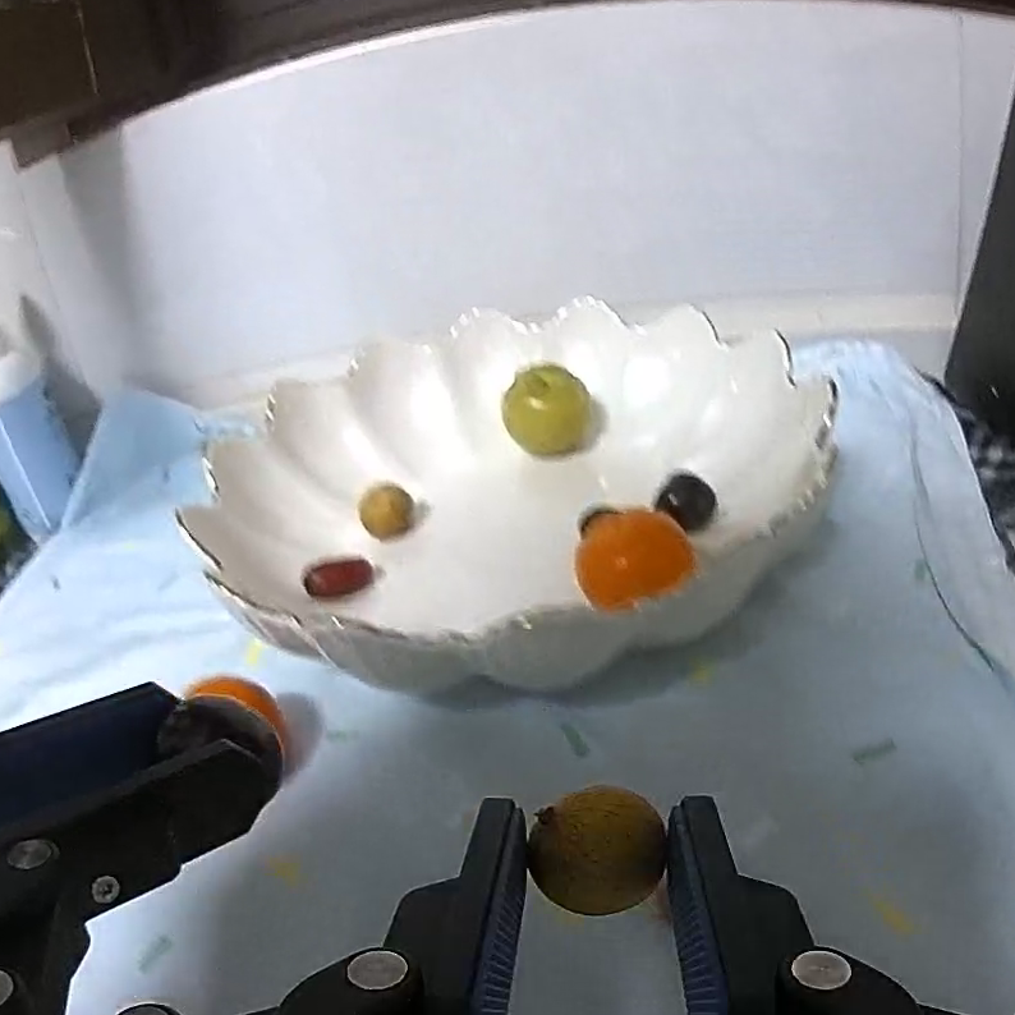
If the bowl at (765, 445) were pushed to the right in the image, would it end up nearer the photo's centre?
No.
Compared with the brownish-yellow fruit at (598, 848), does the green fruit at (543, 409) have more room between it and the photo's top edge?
No.
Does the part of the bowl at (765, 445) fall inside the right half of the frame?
Yes.
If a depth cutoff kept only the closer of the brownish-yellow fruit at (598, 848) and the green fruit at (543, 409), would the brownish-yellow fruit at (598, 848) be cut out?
No.
